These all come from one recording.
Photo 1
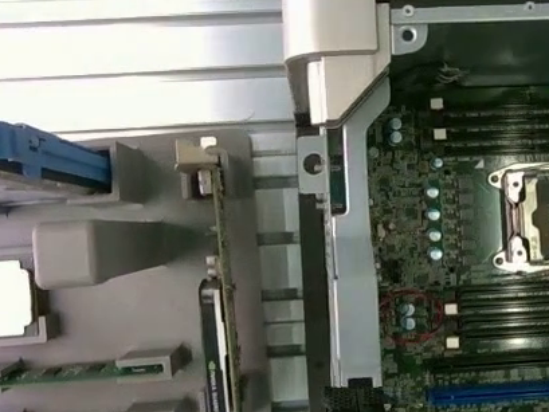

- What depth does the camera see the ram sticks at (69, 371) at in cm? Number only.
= 36.5
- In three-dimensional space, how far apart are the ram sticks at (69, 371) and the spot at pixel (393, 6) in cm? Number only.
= 30.8
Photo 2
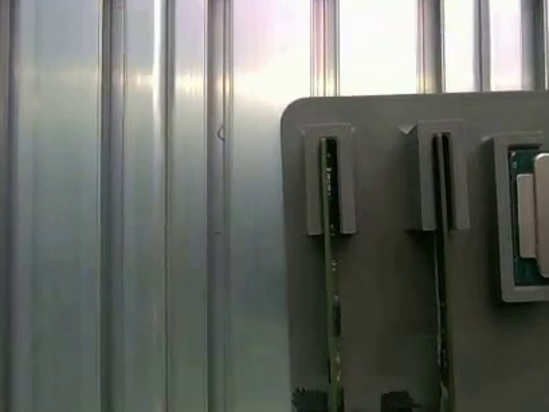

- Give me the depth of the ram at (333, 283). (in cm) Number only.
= 17.4
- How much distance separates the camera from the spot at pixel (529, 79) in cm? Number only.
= 19.3
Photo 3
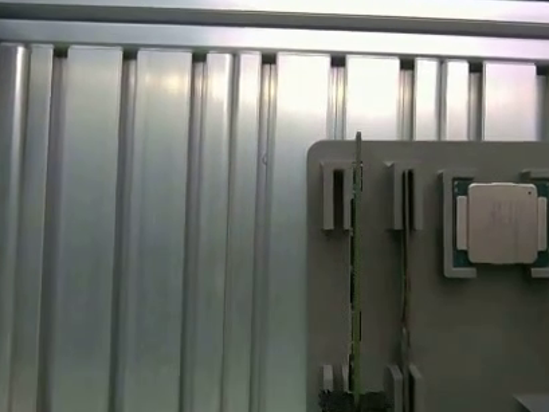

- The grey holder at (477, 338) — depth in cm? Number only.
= 28.1
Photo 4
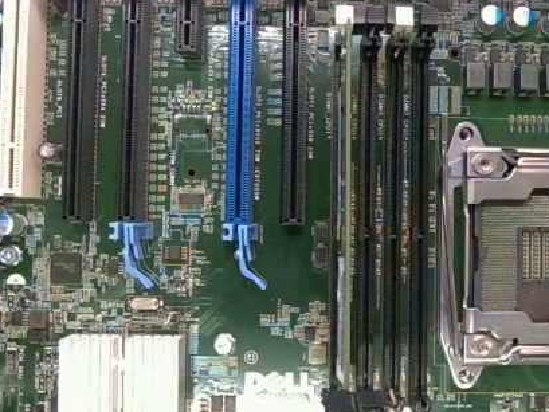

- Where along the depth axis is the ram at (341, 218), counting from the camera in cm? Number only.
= 20.7
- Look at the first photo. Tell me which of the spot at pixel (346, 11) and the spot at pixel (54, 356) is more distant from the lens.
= spot at pixel (54, 356)
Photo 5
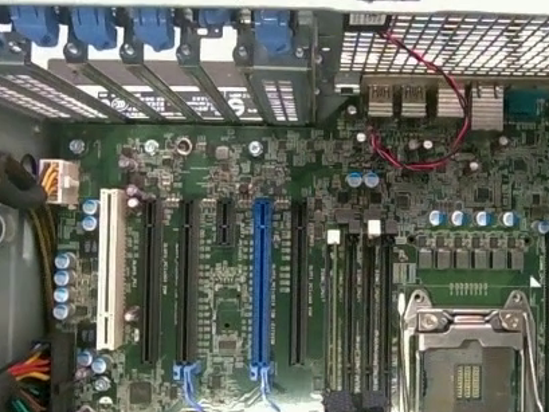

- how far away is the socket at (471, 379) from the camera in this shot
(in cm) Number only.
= 28.9
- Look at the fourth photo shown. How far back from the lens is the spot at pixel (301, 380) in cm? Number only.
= 20.6
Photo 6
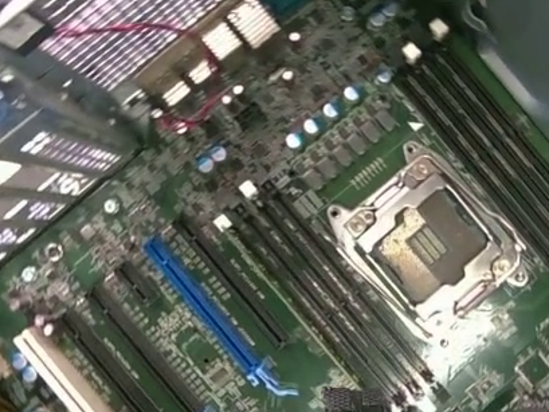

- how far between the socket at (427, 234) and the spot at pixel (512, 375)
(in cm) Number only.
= 9.4
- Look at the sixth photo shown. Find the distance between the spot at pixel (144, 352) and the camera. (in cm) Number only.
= 29.8
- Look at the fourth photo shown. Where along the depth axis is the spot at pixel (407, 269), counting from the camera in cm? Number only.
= 20.3
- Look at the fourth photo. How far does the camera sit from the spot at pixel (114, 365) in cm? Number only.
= 20.3
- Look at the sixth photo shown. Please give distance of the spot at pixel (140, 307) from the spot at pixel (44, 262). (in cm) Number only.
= 6.0
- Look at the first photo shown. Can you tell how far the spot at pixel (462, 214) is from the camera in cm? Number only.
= 34.5
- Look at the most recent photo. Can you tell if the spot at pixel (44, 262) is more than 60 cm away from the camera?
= Nope.
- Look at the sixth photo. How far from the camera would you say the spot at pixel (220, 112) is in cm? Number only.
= 30.6
